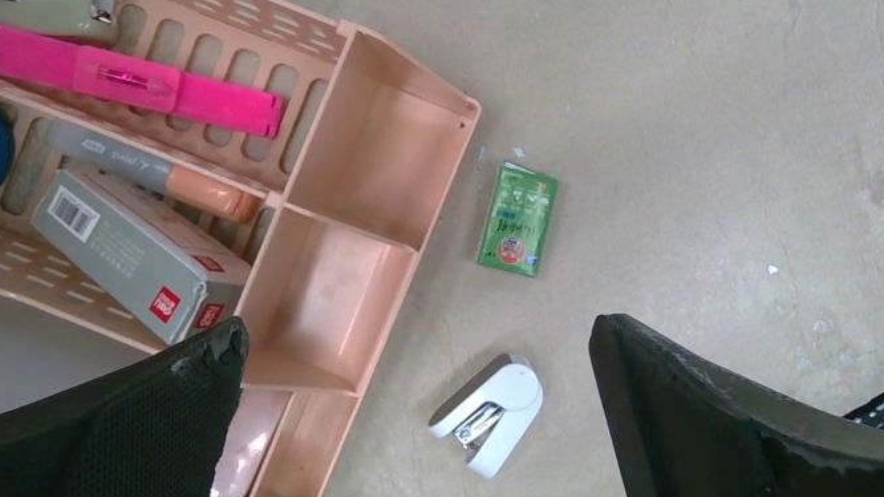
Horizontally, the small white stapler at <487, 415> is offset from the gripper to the right.
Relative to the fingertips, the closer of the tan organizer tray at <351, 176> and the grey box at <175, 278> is the grey box.
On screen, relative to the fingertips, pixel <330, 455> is lower.
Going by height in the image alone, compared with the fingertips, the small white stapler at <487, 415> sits lower.
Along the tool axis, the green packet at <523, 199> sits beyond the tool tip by 14.2 cm.
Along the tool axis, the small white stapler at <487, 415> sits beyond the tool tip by 5.4 cm.
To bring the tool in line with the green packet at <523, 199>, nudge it right.
